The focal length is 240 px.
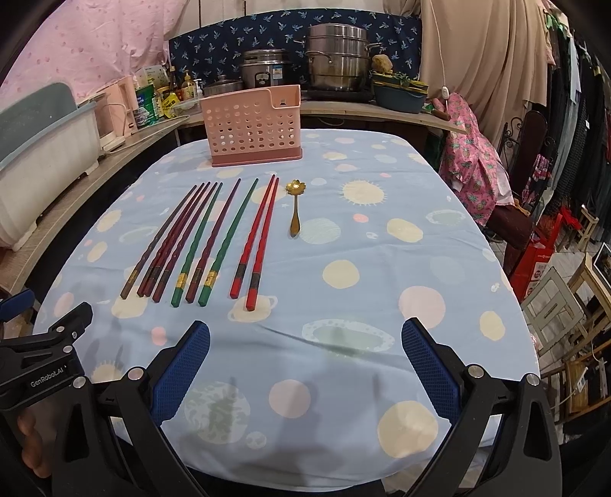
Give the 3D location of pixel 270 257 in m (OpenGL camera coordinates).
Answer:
(-0.039, -0.001, -0.251)

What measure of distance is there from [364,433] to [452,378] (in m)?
0.10

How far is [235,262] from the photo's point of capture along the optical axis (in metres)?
0.25

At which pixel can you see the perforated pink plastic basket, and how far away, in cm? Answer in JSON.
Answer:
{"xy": [253, 126], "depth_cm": 38.1}

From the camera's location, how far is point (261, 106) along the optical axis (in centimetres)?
35.3

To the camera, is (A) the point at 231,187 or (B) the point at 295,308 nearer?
(B) the point at 295,308

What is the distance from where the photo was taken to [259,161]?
42.7cm

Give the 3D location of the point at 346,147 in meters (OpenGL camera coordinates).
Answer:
(0.087, 0.239, -0.475)

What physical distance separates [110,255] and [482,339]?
1.551 ft

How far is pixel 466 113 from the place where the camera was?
78.4 cm

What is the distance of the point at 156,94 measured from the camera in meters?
0.78

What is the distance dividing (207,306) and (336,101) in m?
0.97

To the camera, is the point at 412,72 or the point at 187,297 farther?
the point at 412,72

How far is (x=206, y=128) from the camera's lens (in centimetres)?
38.2

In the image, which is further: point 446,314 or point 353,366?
point 446,314

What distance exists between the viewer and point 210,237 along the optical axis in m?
0.27

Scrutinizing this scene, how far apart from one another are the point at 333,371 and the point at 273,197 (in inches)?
9.73

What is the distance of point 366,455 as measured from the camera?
0.377 feet
